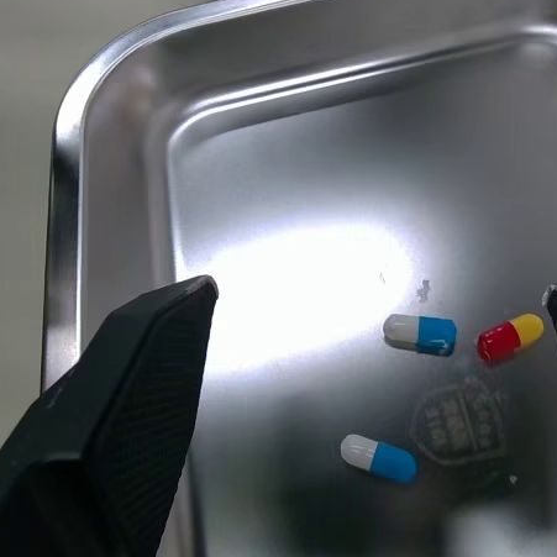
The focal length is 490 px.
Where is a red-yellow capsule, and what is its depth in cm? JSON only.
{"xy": [514, 335], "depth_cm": 13.3}
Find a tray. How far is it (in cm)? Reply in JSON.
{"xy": [334, 143], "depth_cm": 17.7}
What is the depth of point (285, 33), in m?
0.172
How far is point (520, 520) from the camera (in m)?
0.121
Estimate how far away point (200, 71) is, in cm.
17.4
